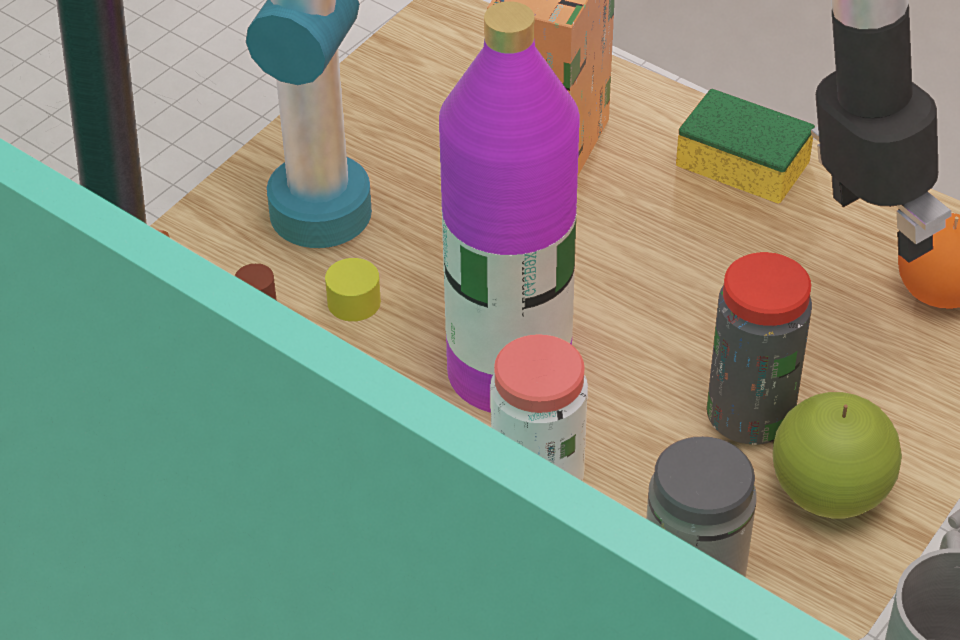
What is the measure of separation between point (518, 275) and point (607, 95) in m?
0.33

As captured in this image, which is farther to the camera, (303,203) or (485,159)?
(303,203)

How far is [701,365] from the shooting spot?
142.6 cm

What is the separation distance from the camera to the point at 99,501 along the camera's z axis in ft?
3.39

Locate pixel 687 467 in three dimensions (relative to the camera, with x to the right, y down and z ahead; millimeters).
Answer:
(127, 90, 1230)

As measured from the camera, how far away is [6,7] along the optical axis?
1.72 metres

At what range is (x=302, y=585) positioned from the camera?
36.85 inches

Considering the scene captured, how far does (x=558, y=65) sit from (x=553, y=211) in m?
0.22

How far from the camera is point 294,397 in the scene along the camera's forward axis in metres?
0.83

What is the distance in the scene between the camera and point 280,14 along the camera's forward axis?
1.36m

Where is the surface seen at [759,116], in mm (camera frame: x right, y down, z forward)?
(215, -157, 1552)

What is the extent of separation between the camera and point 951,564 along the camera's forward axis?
3.946ft

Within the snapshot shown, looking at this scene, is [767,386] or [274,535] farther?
[767,386]

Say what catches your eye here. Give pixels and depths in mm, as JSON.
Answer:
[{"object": "cylinder", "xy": [353, 289], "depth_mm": 1444}, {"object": "sponge", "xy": [744, 145], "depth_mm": 1529}]

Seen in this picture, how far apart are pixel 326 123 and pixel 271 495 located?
0.59 m

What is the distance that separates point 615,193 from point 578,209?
0.03 metres

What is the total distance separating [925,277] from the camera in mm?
1426

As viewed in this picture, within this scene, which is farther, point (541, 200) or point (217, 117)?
point (217, 117)
